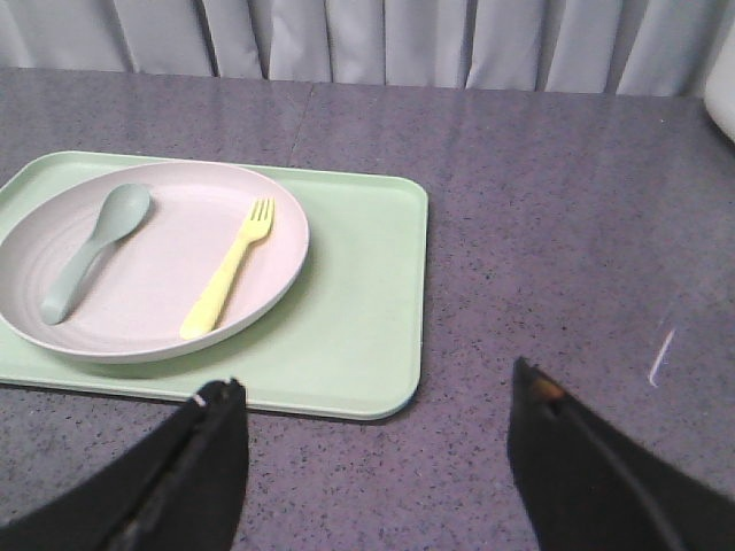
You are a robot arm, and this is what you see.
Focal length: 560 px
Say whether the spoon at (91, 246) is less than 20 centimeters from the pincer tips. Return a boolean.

false

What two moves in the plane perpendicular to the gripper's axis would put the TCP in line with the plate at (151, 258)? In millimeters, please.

175 millimeters to the left, then 86 millimeters down

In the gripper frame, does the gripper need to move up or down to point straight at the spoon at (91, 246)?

down

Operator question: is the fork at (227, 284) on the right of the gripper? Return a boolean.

false

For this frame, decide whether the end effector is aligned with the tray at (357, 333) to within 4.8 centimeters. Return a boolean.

false

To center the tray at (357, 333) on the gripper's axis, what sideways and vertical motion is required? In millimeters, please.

9 millimeters to the left, then 115 millimeters down

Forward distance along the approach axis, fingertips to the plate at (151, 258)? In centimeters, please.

32.6 centimeters

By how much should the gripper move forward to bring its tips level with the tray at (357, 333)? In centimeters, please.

25.5 centimeters

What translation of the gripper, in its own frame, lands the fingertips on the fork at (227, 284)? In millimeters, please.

106 millimeters to the left, then 91 millimeters down, then 287 millimeters forward

